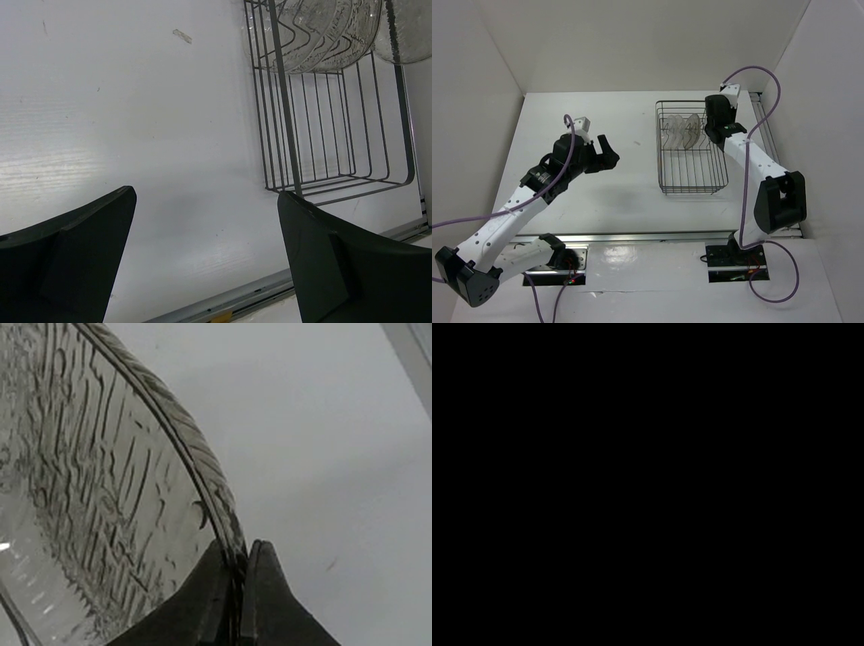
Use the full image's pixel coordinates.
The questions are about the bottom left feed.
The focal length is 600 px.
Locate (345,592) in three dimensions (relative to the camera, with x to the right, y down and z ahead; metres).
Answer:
(0.078, 0.065, 0.352)

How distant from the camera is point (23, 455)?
0.202 m

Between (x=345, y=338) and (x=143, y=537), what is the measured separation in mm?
276

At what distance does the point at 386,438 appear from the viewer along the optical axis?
383mm

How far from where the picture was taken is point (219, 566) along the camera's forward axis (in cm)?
12.0

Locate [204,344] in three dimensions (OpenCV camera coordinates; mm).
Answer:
(-7, -88, 376)

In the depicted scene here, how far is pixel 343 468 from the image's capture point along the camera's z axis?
1.221ft

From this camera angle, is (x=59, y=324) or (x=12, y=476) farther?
(x=12, y=476)

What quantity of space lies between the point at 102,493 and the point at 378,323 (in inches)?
11.54

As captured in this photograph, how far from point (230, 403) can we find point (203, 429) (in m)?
0.025

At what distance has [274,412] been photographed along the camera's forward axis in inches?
14.68

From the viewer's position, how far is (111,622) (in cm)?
19.4

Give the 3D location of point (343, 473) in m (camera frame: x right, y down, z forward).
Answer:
(0.081, -0.007, 0.371)

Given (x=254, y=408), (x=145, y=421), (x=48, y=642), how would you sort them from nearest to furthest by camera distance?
(x=145, y=421), (x=48, y=642), (x=254, y=408)

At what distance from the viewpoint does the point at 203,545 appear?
0.149m

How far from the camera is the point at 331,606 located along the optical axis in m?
0.348

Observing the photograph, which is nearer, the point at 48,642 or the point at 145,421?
the point at 145,421

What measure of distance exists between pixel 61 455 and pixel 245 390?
8.03 inches

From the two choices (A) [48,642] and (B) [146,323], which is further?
(B) [146,323]

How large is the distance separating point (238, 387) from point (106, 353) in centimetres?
22.1

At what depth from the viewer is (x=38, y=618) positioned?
219 millimetres

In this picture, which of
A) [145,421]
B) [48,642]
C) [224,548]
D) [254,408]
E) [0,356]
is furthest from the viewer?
[254,408]

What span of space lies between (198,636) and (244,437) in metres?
0.284
